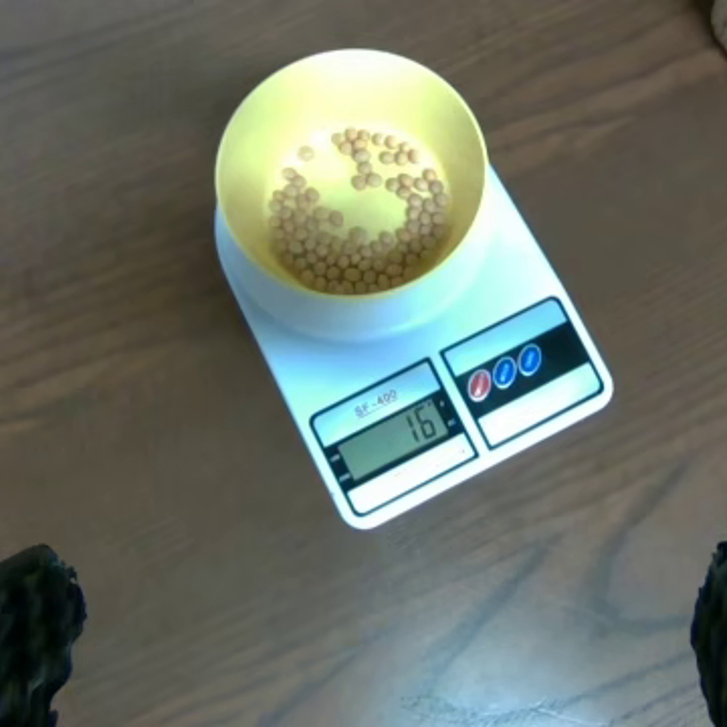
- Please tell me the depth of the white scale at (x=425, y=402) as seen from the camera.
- Close to 32.6 cm.
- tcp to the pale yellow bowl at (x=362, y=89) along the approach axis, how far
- Around 26.6 cm to go.
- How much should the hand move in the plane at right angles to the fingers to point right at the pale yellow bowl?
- The offset is 1.4 cm to the left and 5.2 cm up.
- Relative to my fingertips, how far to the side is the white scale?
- 1.6 cm to the right to line up with the white scale.
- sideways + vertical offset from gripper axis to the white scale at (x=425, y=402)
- The in-plane displacement from the gripper axis to the white scale at (x=425, y=402) amounts to 1.6 cm to the right and 8.9 cm down.
